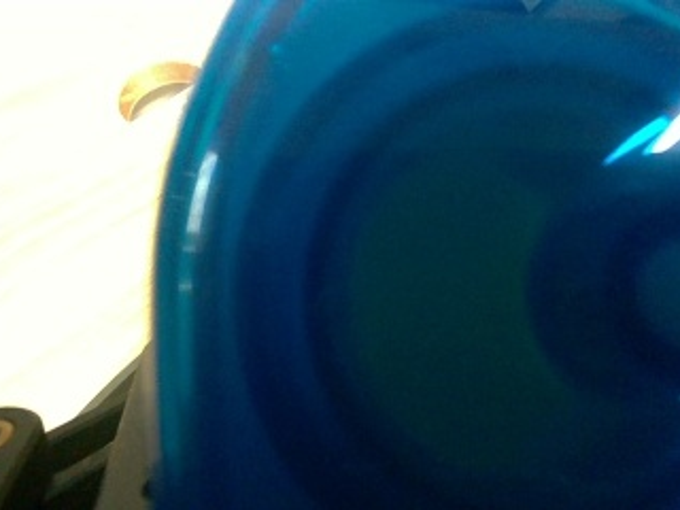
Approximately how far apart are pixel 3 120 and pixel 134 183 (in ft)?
0.286

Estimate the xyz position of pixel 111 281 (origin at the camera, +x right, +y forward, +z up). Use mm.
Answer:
(-100, 201, -12)

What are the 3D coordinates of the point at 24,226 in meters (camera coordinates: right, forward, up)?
(-0.147, 0.212, 0.013)

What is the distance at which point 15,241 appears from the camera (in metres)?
0.208

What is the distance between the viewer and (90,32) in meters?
0.266

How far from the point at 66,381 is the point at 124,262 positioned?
0.177 ft

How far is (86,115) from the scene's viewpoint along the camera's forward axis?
0.787 feet

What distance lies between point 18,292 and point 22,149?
8.0 centimetres

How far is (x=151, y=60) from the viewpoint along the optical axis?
25.7 cm

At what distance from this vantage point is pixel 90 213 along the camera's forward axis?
21.5cm

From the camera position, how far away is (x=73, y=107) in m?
0.242

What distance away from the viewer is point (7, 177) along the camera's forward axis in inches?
8.77

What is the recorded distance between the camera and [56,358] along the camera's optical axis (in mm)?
186

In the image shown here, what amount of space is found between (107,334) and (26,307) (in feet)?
0.129

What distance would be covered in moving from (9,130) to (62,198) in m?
0.057

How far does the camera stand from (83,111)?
0.241 metres

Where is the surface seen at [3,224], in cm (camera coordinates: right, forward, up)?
(-15.8, 21.2, 1.4)
